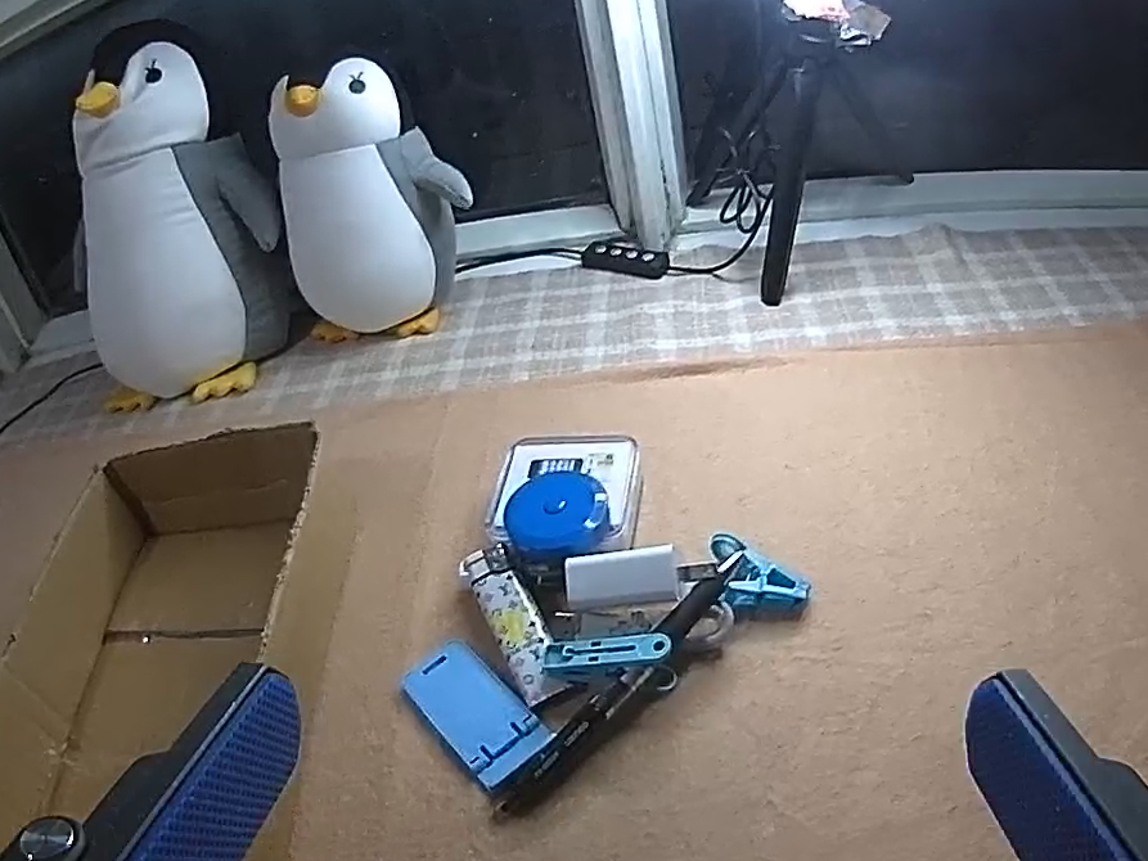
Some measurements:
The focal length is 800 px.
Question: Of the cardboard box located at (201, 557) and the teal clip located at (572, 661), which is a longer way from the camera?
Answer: I'd go with the cardboard box.

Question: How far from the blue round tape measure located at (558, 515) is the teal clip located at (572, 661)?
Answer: I'd say 7cm.

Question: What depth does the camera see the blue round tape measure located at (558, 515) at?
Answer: 36cm or so.

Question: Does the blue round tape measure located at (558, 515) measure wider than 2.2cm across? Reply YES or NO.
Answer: YES.

